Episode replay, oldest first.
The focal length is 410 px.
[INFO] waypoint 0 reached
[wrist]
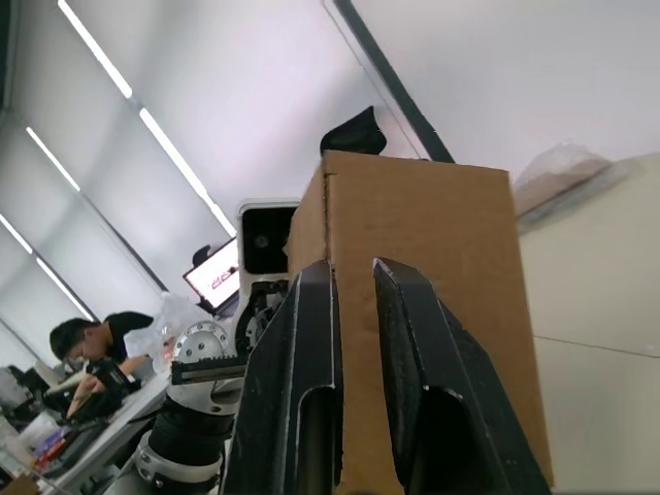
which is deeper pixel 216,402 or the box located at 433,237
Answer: Pixel 216,402
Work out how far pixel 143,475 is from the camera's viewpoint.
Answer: 301 millimetres
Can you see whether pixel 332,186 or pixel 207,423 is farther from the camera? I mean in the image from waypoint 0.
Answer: Pixel 207,423
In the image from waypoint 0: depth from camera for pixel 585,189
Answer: 593 millimetres
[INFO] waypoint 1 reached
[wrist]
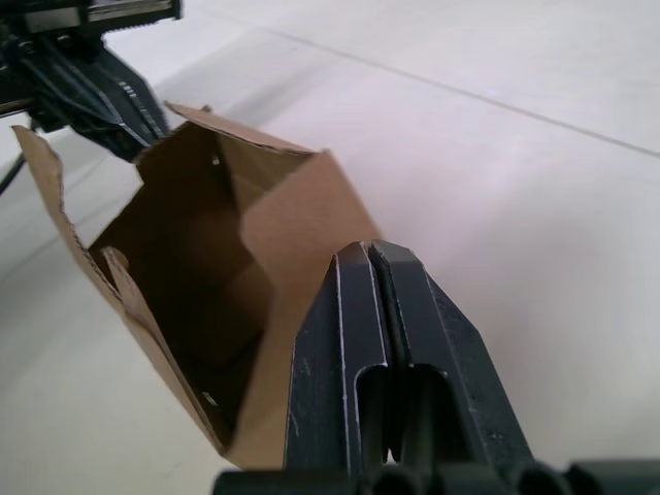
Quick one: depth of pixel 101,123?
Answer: 143 millimetres
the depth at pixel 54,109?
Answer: 161 millimetres
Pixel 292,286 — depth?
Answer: 95 millimetres
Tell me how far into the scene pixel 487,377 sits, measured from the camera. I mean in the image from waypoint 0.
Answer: 63 millimetres
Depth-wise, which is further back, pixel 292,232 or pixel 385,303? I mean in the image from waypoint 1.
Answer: Pixel 292,232
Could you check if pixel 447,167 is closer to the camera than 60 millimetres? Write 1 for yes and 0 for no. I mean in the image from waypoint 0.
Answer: 0
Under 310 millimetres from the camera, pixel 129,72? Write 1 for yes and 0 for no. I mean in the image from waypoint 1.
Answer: 1
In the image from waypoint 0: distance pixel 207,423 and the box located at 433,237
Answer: 259 millimetres
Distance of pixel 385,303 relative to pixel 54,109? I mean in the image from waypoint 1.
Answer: 162 millimetres
